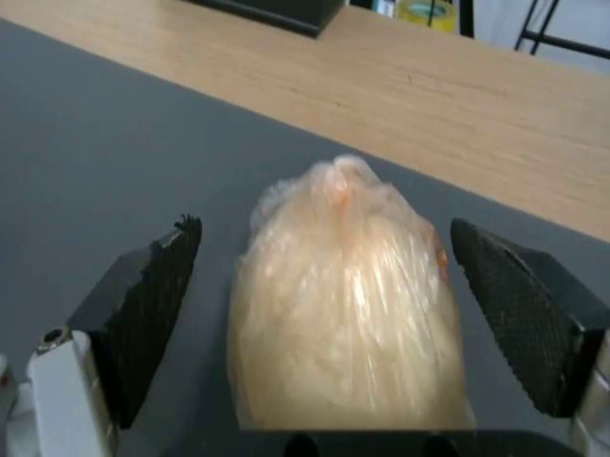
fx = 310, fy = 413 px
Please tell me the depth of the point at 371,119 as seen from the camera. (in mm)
~223 mm
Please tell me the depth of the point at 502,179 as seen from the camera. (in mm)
~195 mm
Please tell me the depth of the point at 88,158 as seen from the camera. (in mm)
~168 mm
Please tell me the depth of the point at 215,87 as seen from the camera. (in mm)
~227 mm
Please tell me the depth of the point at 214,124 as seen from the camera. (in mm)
~196 mm
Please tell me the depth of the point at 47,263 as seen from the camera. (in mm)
~129 mm
